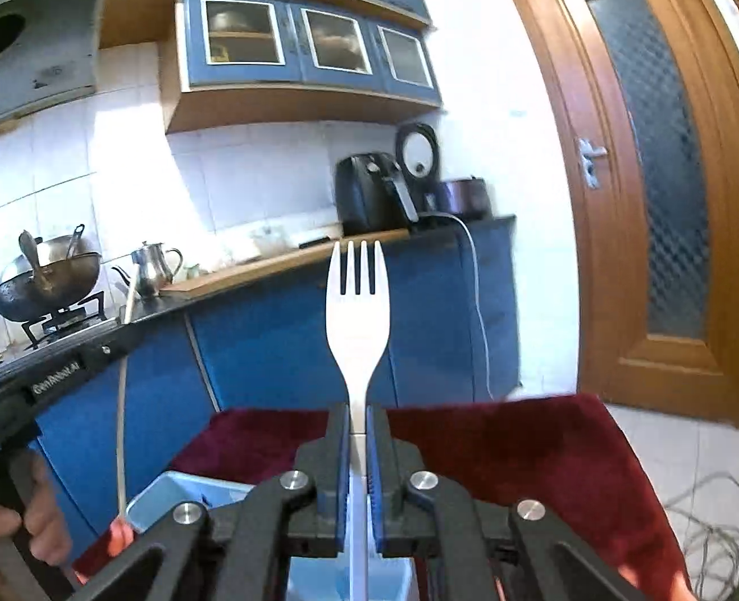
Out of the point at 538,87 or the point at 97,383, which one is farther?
the point at 538,87

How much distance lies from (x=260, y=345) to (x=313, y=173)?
0.864 metres

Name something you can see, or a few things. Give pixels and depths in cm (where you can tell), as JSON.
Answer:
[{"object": "chopstick", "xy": [122, 384]}, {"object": "dark red cloth", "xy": [524, 452], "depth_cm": 32.0}, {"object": "light blue bin", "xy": [171, 492], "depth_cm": 21.0}, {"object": "white plastic fork", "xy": [358, 304]}]

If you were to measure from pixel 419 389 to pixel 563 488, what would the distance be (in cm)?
77.3

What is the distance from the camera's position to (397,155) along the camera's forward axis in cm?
131.8

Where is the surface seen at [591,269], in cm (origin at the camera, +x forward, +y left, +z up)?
(110.9, -82.5, 12.9)

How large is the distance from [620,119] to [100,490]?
5.730 ft

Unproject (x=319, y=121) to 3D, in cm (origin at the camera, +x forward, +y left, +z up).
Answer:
(130.4, 20.0, 74.4)

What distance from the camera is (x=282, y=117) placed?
1144mm

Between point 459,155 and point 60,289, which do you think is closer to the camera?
point 60,289

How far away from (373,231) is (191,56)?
78.9cm

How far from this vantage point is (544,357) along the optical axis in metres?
1.382

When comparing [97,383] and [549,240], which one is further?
[549,240]

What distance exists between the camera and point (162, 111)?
0.895m

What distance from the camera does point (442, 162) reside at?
1485 mm

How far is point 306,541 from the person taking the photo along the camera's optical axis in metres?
0.060

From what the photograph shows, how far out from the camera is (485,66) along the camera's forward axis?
3.808 feet

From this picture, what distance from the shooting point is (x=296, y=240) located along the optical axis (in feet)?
3.369
